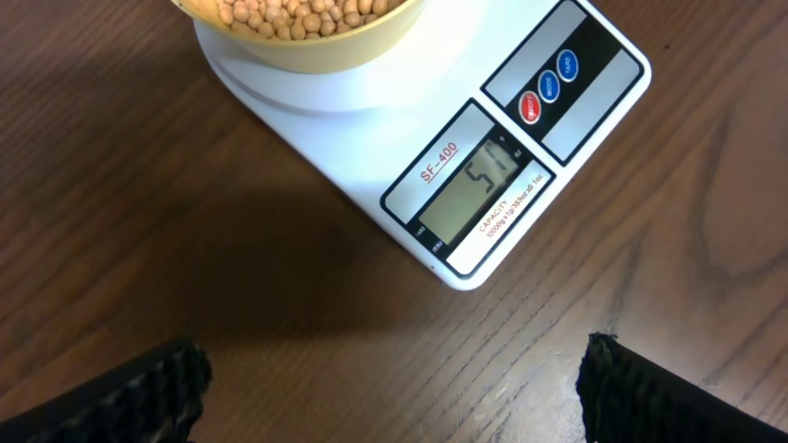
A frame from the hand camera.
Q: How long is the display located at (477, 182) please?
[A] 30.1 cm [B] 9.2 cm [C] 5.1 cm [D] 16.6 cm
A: C
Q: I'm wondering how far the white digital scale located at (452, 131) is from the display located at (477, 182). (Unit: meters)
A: 0.026 m
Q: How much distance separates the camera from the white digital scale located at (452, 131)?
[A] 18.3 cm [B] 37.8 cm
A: A
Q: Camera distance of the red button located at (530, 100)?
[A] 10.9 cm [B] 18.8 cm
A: B
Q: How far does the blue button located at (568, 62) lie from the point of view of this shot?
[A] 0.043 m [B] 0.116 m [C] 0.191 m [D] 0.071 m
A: C
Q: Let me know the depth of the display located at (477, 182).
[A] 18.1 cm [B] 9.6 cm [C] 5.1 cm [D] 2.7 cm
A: A
